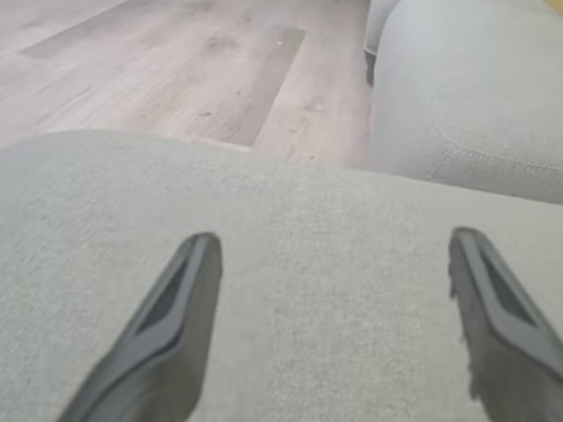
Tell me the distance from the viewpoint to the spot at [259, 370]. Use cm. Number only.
28.1

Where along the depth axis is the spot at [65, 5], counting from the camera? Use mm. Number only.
2211

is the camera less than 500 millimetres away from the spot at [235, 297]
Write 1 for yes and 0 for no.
1

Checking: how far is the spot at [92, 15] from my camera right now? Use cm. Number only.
215.3

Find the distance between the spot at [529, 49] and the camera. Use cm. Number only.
106.4

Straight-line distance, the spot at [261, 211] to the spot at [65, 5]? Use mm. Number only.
2105

